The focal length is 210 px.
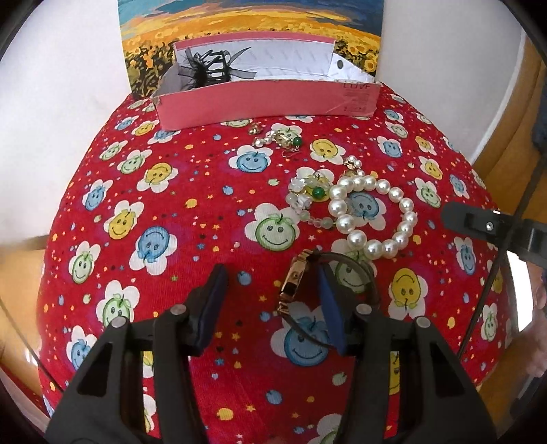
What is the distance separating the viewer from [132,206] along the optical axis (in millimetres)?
149

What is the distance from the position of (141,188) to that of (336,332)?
0.592ft

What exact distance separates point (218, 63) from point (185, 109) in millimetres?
81

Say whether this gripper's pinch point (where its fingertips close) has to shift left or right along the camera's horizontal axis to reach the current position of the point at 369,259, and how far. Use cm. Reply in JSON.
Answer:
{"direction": "right", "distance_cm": 6.5}

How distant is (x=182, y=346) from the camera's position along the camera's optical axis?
60 mm

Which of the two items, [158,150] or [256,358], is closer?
[256,358]

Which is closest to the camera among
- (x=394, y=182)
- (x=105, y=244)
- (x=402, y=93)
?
(x=105, y=244)

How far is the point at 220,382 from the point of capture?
3.35 inches

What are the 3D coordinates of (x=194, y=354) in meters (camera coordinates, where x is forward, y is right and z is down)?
(0.063, -0.028, 0.051)

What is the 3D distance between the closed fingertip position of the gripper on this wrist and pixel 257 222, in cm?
3.5

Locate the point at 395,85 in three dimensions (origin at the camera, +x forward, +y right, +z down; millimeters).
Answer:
(385, 317, -335)

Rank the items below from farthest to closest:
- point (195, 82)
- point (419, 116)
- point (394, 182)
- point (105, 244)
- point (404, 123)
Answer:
point (419, 116) → point (404, 123) → point (195, 82) → point (394, 182) → point (105, 244)

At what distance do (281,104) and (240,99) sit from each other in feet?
0.151

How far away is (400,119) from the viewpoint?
25.0cm

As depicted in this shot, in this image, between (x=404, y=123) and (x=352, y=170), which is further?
(x=404, y=123)

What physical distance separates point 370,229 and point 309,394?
117 mm

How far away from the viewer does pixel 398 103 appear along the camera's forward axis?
29.0cm

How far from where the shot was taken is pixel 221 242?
13.3cm

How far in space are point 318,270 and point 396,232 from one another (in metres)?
0.078

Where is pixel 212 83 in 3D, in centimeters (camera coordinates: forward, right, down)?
(20.6, -6.9, -16.0)

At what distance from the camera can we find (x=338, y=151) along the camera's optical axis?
0.191 m

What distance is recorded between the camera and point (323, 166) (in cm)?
17.7

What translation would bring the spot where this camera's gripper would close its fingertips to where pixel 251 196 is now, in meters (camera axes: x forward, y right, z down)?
(0.026, -0.014, -0.051)

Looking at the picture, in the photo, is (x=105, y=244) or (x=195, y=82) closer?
(x=105, y=244)

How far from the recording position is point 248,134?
0.199m

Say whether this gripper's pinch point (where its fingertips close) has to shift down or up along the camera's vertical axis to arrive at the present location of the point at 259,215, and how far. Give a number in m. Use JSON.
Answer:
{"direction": "up", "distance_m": 0.036}

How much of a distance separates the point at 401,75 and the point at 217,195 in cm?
54.5
